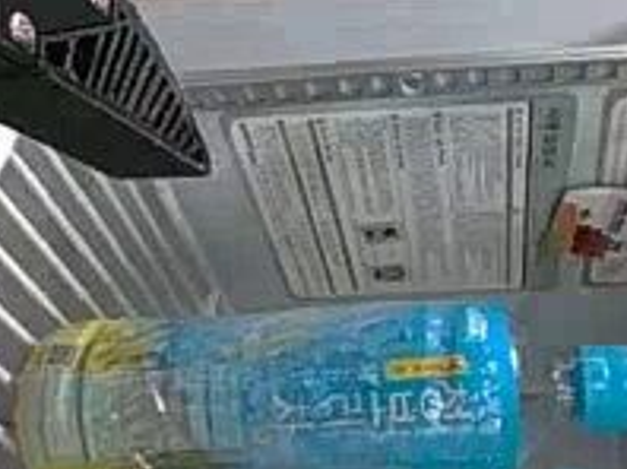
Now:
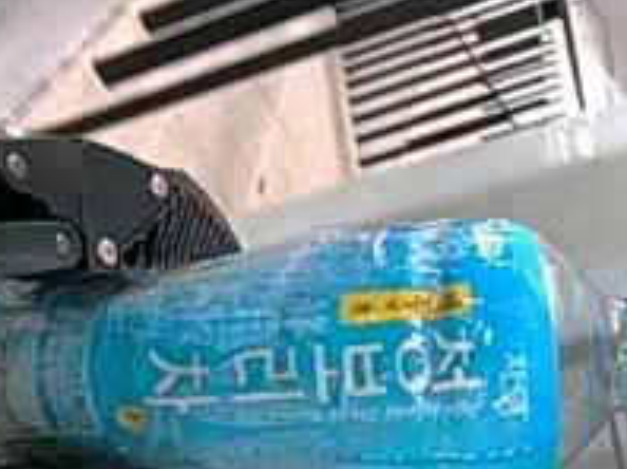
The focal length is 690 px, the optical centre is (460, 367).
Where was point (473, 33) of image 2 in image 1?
out of view
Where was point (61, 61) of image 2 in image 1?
out of view
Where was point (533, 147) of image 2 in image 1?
out of view
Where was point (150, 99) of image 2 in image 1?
out of view
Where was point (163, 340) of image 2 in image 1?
moved
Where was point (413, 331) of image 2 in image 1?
moved
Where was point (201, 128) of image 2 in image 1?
out of view
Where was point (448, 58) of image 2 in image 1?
out of view
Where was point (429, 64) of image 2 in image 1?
out of view
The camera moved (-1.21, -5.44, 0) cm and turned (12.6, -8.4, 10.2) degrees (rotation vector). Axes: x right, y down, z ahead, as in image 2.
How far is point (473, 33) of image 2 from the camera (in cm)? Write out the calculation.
Match in image 1: out of view, so can't triangulate
Depth ≈ 444.3 cm
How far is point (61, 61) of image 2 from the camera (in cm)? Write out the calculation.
Match in image 1: out of view, so can't triangulate
Depth ≈ 117.9 cm
